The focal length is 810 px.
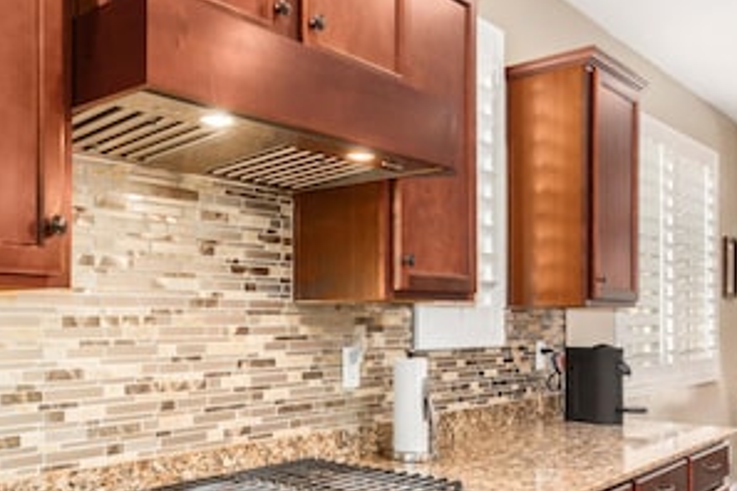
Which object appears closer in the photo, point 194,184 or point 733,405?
point 194,184

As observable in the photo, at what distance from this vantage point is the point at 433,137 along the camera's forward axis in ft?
6.18

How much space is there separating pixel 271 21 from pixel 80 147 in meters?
0.46

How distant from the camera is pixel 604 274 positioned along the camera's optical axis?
3223 millimetres

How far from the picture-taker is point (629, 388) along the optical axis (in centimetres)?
447

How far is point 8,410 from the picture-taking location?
147cm

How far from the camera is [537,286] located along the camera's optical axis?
317 cm

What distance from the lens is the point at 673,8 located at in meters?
4.28

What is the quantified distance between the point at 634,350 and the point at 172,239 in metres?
3.28

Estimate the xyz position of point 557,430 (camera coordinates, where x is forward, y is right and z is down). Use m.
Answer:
(3.14, 0.68, 0.69)

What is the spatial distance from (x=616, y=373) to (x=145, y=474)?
7.27ft

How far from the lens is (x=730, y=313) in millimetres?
6261

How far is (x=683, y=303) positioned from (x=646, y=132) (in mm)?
1118

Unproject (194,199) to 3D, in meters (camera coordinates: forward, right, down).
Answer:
(1.95, -0.43, -0.11)

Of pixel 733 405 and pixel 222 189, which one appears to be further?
pixel 733 405

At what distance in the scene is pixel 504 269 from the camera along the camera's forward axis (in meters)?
3.18

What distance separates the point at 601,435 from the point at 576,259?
633 mm

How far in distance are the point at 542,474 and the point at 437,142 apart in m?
0.97

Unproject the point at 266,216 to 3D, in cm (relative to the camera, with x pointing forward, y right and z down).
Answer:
(219, -28, -8)

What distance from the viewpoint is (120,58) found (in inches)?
48.7

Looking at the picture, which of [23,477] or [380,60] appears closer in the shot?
[23,477]

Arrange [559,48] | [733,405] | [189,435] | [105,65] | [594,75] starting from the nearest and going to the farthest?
1. [105,65]
2. [189,435]
3. [594,75]
4. [559,48]
5. [733,405]

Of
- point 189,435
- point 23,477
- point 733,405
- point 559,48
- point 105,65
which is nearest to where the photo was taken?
point 105,65
